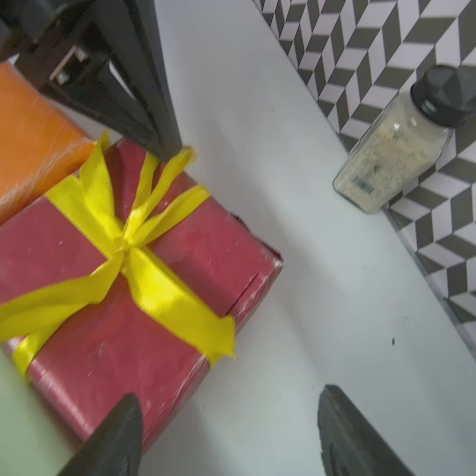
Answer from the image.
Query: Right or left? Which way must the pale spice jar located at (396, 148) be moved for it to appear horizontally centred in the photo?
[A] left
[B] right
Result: A
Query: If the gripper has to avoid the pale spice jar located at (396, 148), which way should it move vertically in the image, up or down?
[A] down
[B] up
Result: A
